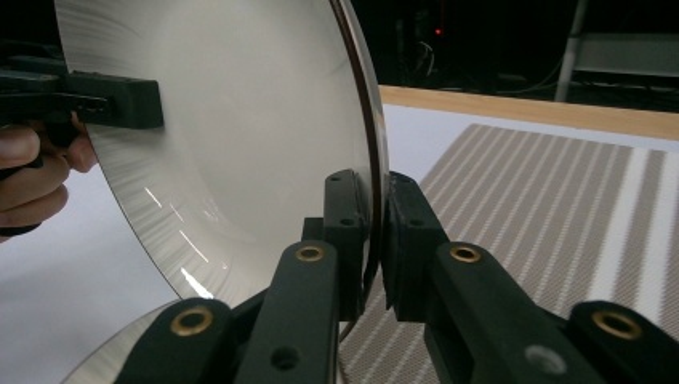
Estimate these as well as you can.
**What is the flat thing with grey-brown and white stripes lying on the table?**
It looks like a woven placemat.

**camera to the plate @ (242,120) distance pls
Use m.**
~0.157 m

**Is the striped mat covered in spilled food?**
No, there is no food spilled on the mat.

**How much is the distance from the spot at pixel (404,368) to the plate @ (242,120), in m?**
~0.167 m

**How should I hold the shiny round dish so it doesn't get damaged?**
Grip it firmly but gently by the rim, and avoid knocking it against anything hard.

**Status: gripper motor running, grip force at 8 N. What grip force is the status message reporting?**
The reported grip force is 8 N.

